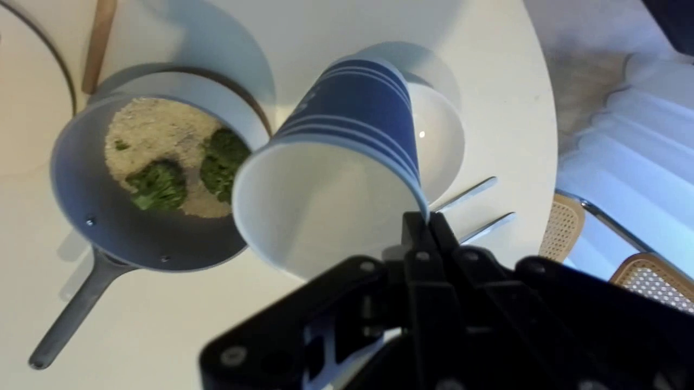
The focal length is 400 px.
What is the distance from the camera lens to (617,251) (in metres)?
1.26

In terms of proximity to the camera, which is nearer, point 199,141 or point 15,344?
point 199,141

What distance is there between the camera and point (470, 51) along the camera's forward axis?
472mm

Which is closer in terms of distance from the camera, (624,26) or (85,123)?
(85,123)

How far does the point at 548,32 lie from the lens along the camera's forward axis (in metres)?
1.27

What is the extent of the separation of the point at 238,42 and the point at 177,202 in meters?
0.21

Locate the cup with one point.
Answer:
[352, 117]

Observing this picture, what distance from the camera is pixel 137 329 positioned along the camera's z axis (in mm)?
639

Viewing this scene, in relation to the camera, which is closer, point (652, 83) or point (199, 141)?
point (199, 141)

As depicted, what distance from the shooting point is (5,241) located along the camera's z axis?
533mm

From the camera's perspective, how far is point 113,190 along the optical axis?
460mm

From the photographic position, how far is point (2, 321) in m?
0.60

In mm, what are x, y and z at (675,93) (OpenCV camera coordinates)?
(943, -298, 1153)

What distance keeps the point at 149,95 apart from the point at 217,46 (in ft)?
0.42

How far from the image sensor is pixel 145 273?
1.915 ft

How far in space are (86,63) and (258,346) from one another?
1.521 feet

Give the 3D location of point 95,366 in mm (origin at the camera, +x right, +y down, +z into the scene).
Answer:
(-430, 288, 672)

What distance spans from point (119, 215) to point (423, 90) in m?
0.37
